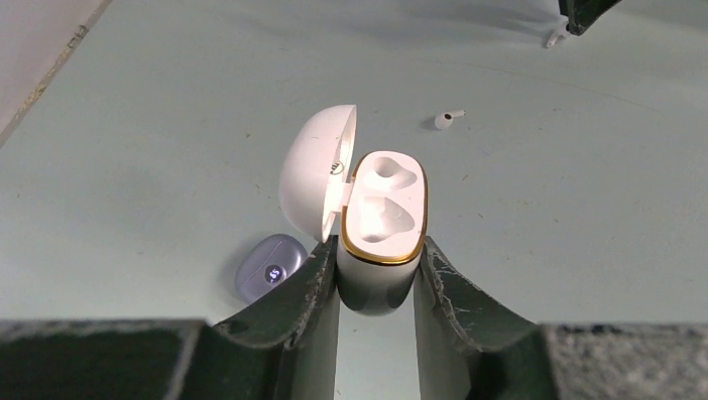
(1) In this picture, how far from the camera is the spot at (457, 361)? Answer in a sentence.
Solution: It's 62 mm away.
(2) Estimate the distance that separates the spot at (207, 269) and the spot at (72, 232). Tell me briefly.
Solution: Just about 145 mm.
(3) How far is the spot at (295, 173) from where the picture was taken? Answer in a sentence.
Solution: Its depth is about 106 mm.
